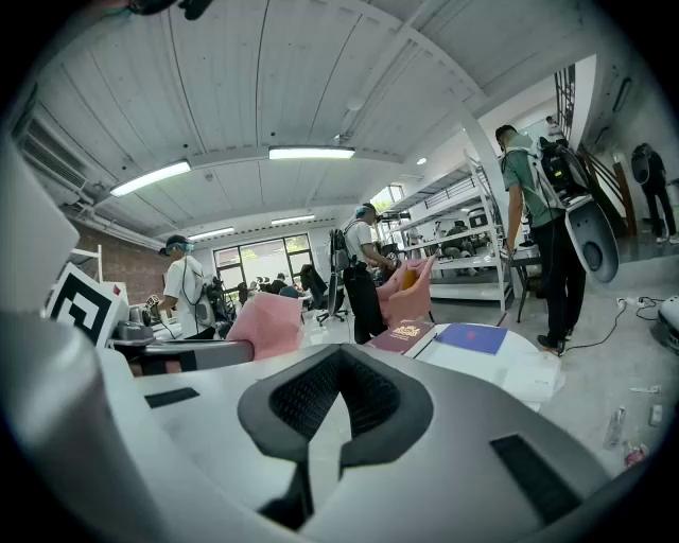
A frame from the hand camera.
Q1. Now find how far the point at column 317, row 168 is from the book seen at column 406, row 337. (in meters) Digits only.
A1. 3.13

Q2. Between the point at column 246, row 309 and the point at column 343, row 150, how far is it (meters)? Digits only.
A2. 2.38

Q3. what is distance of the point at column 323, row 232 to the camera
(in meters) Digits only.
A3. 5.04

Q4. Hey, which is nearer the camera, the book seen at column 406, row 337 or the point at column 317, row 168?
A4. book seen at column 406, row 337

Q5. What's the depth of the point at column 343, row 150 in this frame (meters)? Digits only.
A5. 1.90

